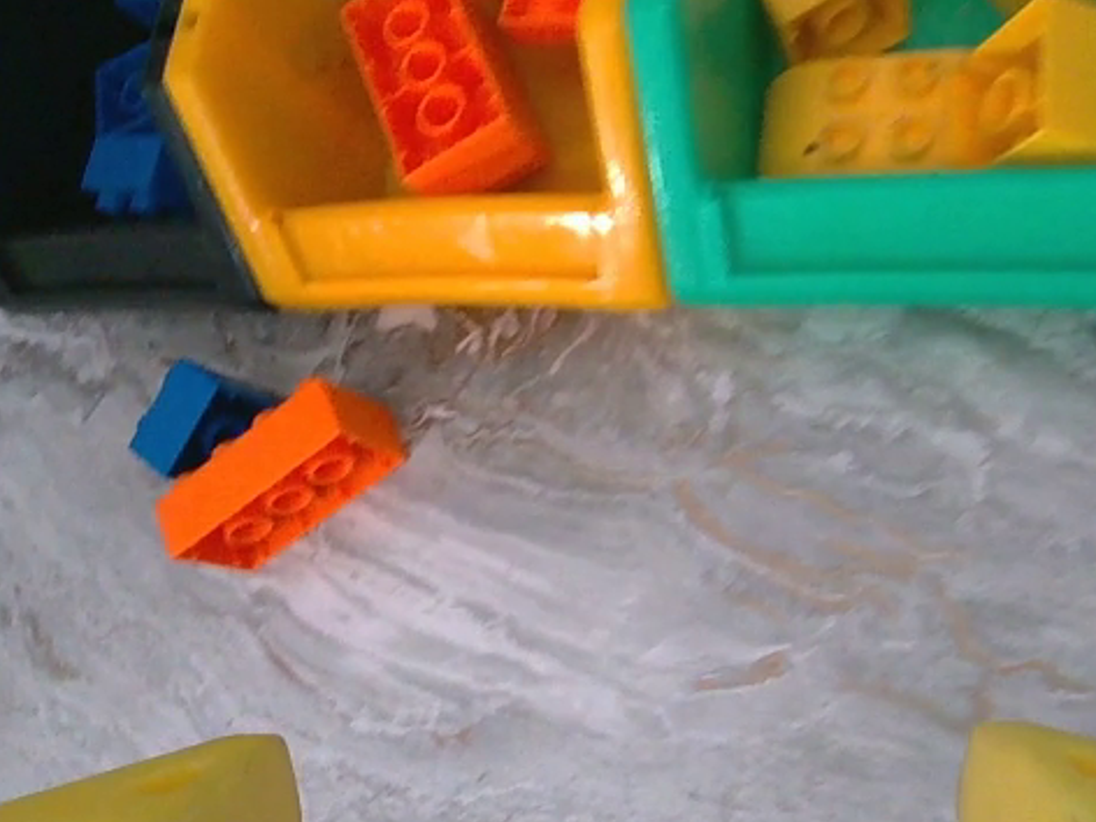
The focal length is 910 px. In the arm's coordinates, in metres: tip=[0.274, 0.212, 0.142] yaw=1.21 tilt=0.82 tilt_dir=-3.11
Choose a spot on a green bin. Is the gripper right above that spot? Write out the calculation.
Green bin: pixel (941, 256)
Spot straight below the gripper: (840, 735)
Gap right in the image ~ 0.036 m
Gap up in the image ~ 0.094 m
Image right, in the arm's axes = (cos(yaw), sin(yaw)) = (cos(1.21), sin(1.21)) = (0.353, 0.936)
Image up, in the arm's axes = (-sin(yaw), cos(yaw)) = (-0.936, 0.353)
Move = gap right * image right + gap up * image up = 0.036 * (0.353, 0.936) + 0.094 * (-0.936, 0.353) = (-0.075, 0.067) m
New position = tip + move = (0.274, 0.212) + (-0.075, 0.067) = (0.199, 0.279) m
Distance to move = sqrt((-0.075)**2 + 0.067**2) = 0.101 m
Lined up (within 0.02 m)? 0.101 >= 0.02, so no
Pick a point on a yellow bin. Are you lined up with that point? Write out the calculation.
Yellow bin: pixel (453, 244)
Spot straight below the gripper: (840, 735)
Gap right in the image ~ -0.077 m
Gap up in the image ~ 0.119 m
Image right, in the arm's axes = (cos(yaw), sin(yaw)) = (cos(1.21), sin(1.21)) = (0.353, 0.936)
Image up, in the arm's axes = (-sin(yaw), cos(yaw)) = (-0.936, 0.353)
Move = gap right * image right + gap up * image up = -0.077 * (0.353, 0.936) + 0.119 * (-0.936, 0.353) = (-0.139, -0.030) m
New position = tip + move = (0.274, 0.212) + (-0.139, -0.030) = (0.135, 0.182) m
Distance to move = sqrt((-0.139)**2 + (-0.030)**2) = 0.142 m
Lined up (within 0.02 m)? 0.142 >= 0.02, so no
